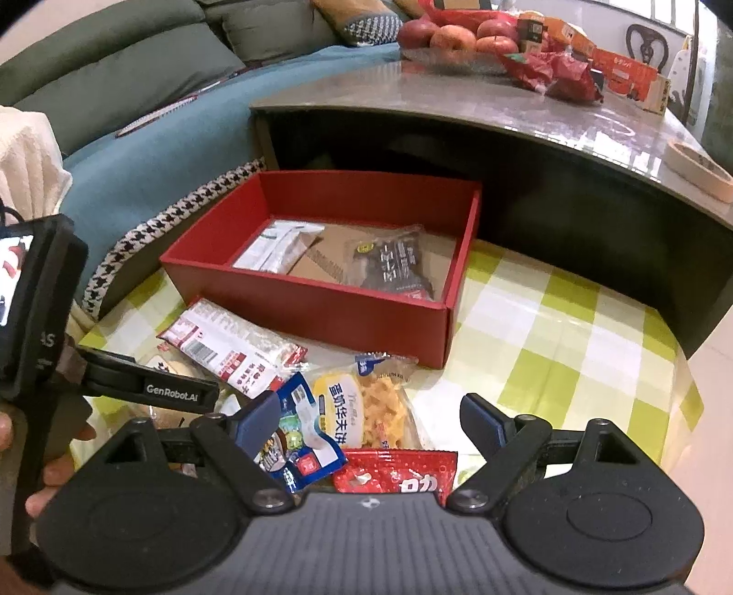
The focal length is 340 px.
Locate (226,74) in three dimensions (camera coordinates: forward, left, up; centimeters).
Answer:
(77.9, 43.5, 74.4)

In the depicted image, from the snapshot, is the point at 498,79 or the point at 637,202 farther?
the point at 498,79

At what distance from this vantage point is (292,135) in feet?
1.33

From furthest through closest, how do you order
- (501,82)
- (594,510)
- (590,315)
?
(501,82) → (590,315) → (594,510)

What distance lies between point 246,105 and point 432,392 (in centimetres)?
45.2

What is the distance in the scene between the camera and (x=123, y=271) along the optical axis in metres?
0.32

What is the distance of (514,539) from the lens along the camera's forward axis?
0.142ft

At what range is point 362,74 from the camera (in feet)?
1.54

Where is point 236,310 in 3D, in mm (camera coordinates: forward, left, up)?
(295, 121, 8)

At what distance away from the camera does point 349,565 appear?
41 millimetres

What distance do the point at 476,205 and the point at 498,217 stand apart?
59 millimetres

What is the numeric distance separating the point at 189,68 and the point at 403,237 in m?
0.91

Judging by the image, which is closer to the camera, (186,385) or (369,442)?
(186,385)

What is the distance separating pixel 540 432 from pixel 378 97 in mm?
372

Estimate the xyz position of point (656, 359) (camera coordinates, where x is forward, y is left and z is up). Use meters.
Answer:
(0.220, -0.253, -0.036)

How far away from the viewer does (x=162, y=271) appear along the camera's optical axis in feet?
1.24

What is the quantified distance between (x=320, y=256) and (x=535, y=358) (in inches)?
9.31

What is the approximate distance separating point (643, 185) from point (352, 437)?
11.54 inches

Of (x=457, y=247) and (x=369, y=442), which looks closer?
(x=369, y=442)

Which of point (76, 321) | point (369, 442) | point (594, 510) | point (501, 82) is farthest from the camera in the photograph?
point (501, 82)

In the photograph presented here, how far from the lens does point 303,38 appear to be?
3.045 ft

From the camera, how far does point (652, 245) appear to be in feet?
0.73

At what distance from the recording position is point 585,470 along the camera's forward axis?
5.7 centimetres
